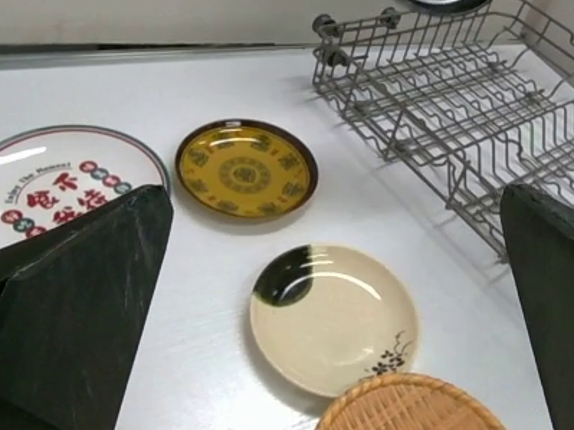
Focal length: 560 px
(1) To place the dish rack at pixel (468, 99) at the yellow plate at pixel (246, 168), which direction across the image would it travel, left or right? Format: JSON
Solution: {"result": "left"}
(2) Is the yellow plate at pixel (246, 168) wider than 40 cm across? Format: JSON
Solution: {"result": false}
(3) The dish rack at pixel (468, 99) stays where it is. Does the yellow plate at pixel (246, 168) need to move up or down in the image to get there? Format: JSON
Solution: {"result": "up"}
